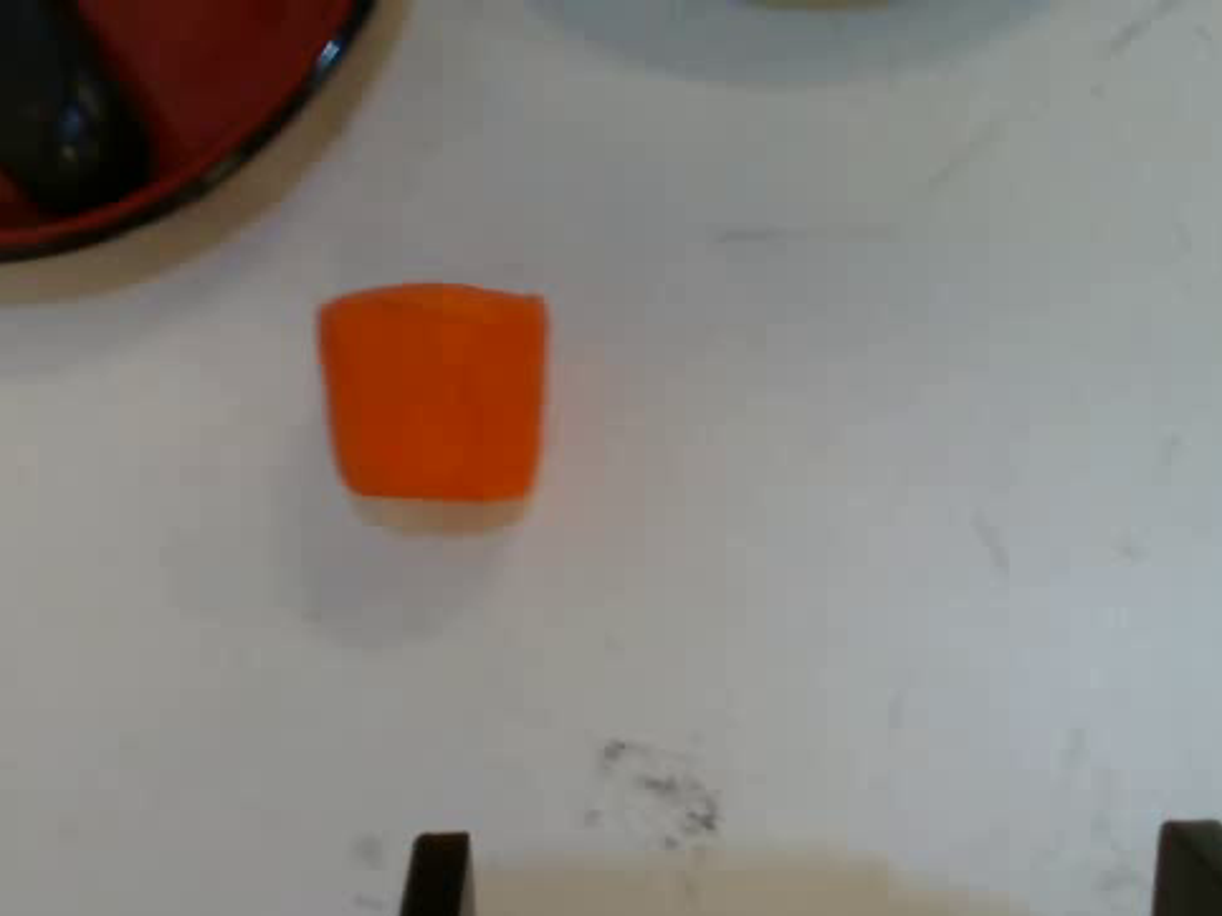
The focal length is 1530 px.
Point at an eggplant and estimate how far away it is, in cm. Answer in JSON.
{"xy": [44, 115], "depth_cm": 40.0}
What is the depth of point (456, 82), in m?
0.42
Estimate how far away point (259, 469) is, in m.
0.43
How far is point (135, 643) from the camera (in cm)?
43.2
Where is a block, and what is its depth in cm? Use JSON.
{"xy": [436, 390], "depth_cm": 36.5}
